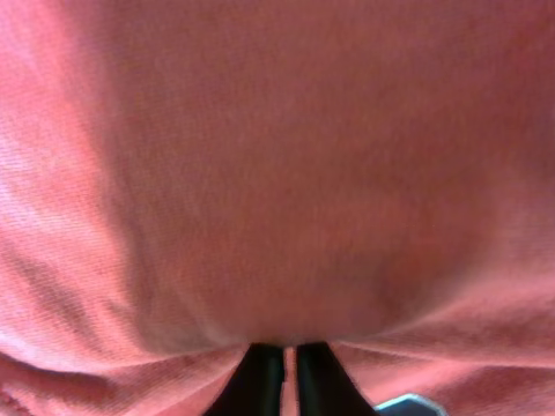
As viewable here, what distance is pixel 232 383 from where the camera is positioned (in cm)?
6.3

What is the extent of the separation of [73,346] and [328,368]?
0.05 meters

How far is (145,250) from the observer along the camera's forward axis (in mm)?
73

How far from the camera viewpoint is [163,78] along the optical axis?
6.1 centimetres

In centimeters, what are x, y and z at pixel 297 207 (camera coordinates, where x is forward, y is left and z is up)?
(7.1, -0.4, 0.0)

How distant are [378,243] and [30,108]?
6.6 centimetres

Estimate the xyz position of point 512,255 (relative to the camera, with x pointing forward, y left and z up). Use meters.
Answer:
(0.074, -0.048, -0.010)

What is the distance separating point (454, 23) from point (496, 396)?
0.293 ft

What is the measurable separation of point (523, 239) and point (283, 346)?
0.176 ft

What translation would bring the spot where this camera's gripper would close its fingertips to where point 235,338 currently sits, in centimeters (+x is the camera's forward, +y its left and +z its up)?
(-1.6, 1.1, 0.6)

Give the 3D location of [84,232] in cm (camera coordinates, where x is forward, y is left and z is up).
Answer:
(7.0, 3.6, -0.5)

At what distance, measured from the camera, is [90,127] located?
64 millimetres

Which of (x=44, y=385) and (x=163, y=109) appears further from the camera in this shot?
(x=44, y=385)

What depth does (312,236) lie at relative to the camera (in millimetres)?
73

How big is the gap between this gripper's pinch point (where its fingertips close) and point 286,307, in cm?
2.3

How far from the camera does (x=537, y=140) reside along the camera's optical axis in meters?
0.07

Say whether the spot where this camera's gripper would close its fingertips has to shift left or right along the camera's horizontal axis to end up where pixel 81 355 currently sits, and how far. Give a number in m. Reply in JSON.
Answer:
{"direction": "left", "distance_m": 0.043}

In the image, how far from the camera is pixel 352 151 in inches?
2.70

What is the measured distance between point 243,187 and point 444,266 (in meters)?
0.04

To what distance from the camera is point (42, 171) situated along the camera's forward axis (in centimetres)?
6.6

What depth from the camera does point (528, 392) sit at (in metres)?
0.09
